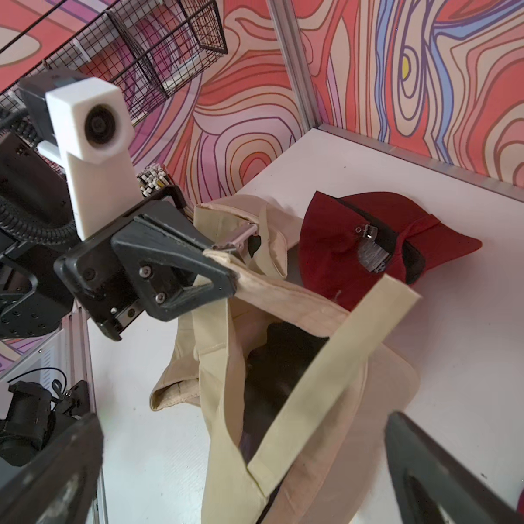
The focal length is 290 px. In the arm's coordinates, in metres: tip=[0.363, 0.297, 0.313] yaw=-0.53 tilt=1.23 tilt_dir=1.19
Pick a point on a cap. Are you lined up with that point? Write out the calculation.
Cap: pixel (370, 235)
Going straight down, the gripper lands at: (359, 511)
Offset right in the image ≈ 0.092 m
Offset up in the image ≈ 0.295 m
Image right, in the arm's axes = (cos(yaw), sin(yaw)) = (cos(-0.53), sin(-0.53)) = (0.863, -0.506)
Image up, in the arm's axes = (-sin(yaw), cos(yaw)) = (0.506, 0.863)
Move = offset right * image right + offset up * image up = 0.092 * (0.863, -0.506) + 0.295 * (0.506, 0.863) = (0.229, 0.208) m
Goal = tip + move = (0.363, 0.297) + (0.229, 0.208) = (0.592, 0.505) m
Distance to move = sqrt(0.229^2 + 0.208^2) = 0.309 m
Lined up (within 0.02 m)? 0.309 >= 0.02, so no
